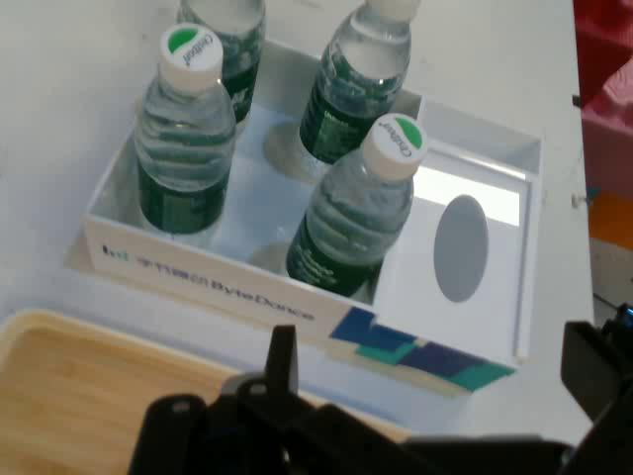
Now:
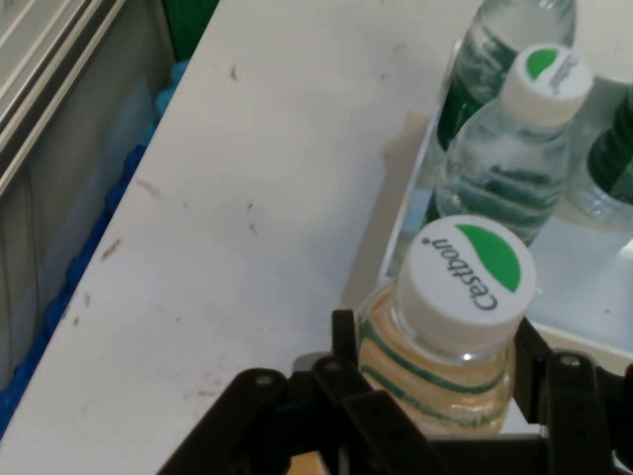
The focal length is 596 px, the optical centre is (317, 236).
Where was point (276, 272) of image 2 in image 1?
[14, 212]
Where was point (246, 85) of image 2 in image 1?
[6, 33]
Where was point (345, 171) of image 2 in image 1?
[96, 122]
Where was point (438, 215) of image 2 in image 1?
[138, 162]
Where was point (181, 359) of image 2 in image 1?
out of view
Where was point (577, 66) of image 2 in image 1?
[210, 44]
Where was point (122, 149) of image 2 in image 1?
out of view
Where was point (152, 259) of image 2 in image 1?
out of view
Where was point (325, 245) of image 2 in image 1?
[67, 189]
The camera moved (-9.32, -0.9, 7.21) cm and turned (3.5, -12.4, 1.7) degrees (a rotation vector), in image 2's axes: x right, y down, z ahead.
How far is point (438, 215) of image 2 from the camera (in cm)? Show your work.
In image 1: (138, 162)
Lens distortion: small
Corrected for the turn = (138, 162) rotated by (-3.5, 12.4, -1.7) degrees = (271, 204)
Disparity in x = 271 - 438 = -167 px
Pixels from centre = 271 - 317 = -46 px
Depth = (focal length · move right - pixels from centre · move ahead) / disparity = (596 · (-9.32) - (-46) · 7.21) / (-167) = (-5554.72 - (-331.66)) / (-167) = -5223.06 / (-167) = 31.3 cm
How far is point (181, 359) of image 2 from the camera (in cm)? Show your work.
In image 1: out of view, so can't triangulate
Estimated depth ≈ 37.6 cm
